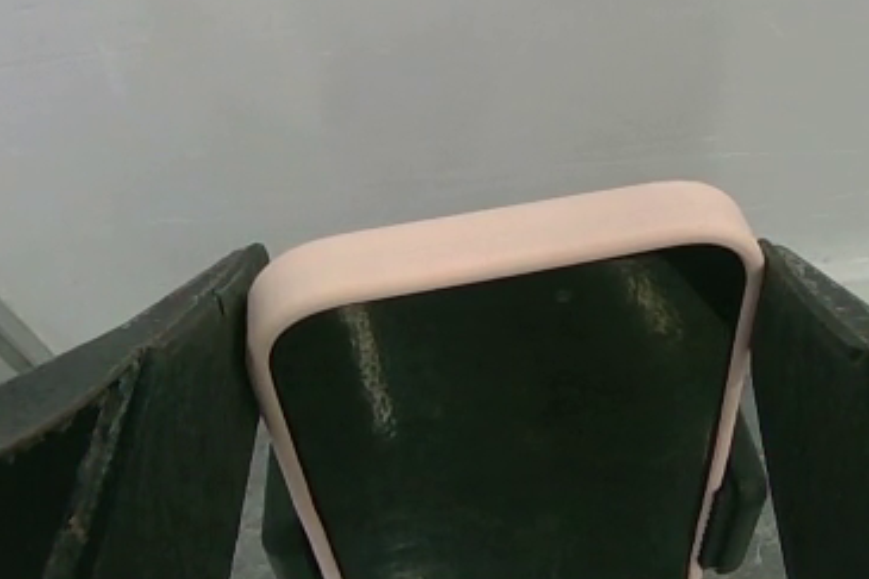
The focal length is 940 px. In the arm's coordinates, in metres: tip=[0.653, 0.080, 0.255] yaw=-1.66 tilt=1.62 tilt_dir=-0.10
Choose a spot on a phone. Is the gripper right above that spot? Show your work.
Phone: at (501, 451)
Going straight down, the gripper lands at: (515, 272)
Error right in the image: about -0.004 m
Error up in the image: about -0.020 m
Image right, in the arm's axes = (cos(yaw), sin(yaw)) = (cos(-1.66), sin(-1.66)) = (-0.089, -0.996)
Image up, in the arm's axes = (-sin(yaw), cos(yaw)) = (0.996, -0.089)
Move = error right * image right + error up * image up = -0.004 * (-0.089, -0.996) + (-0.020) * (0.996, -0.089) = (-0.020, 0.006) m
Target = tip + move = (0.653, 0.080) + (-0.020, 0.006) = (0.633, 0.086) m
Distance to move = sqrt((-0.020)^2 + 0.006^2) = 0.021 m
Lined up (within 0.02 m)? 0.021 >= 0.02, so no
